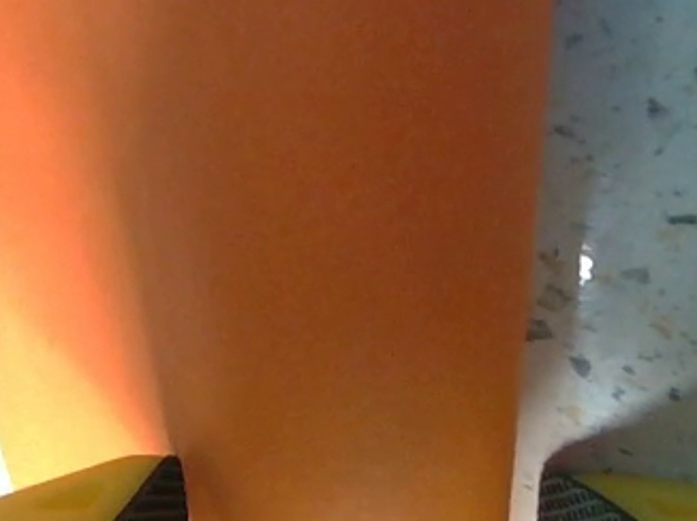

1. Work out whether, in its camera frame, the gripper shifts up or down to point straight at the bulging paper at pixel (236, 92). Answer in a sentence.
Shift up, then it points at the bulging paper at pixel (236, 92).
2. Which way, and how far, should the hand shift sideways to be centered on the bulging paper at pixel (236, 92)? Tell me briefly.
Just about 1.3 cm left.
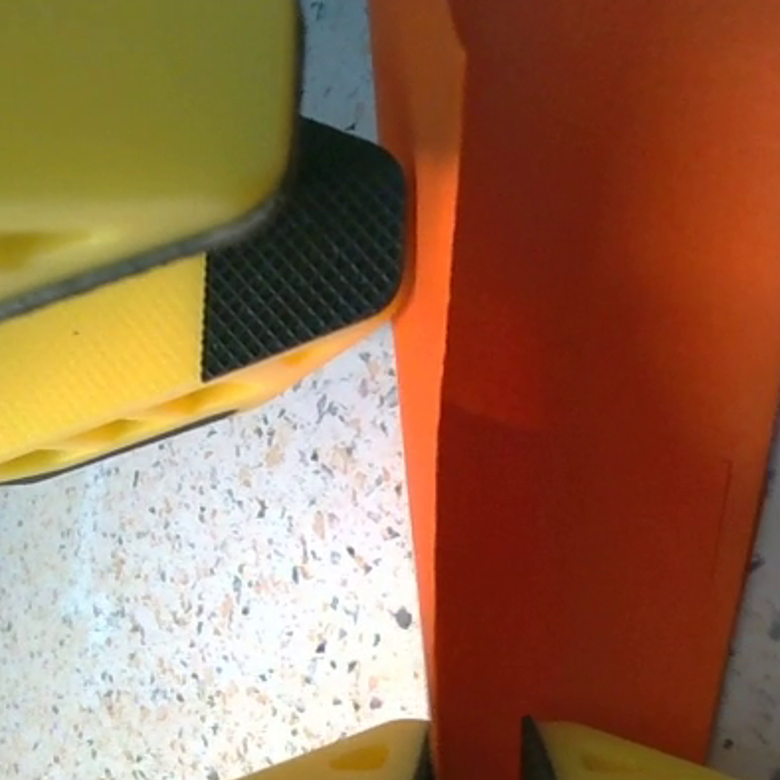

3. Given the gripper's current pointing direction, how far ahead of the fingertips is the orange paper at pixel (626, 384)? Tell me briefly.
Roughly 1.4 cm ahead of the tips.
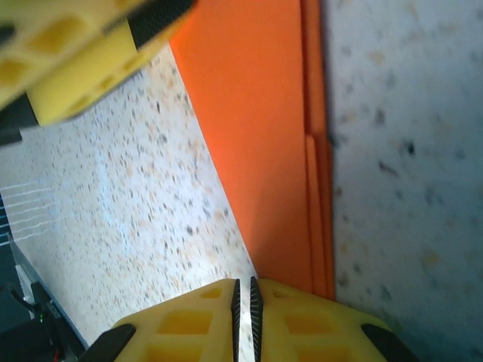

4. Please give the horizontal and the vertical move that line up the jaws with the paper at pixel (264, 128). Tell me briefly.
Approximately 0.4 cm right and 5.2 cm up.
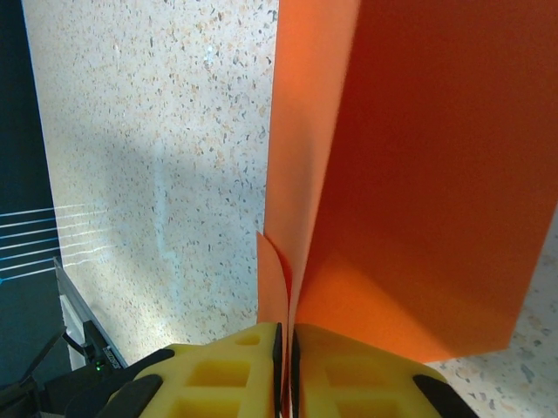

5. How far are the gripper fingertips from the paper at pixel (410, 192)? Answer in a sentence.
That's about 5.1 cm.
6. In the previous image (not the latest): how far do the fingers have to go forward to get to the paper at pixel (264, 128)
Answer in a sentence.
That'd be 0.5 cm.
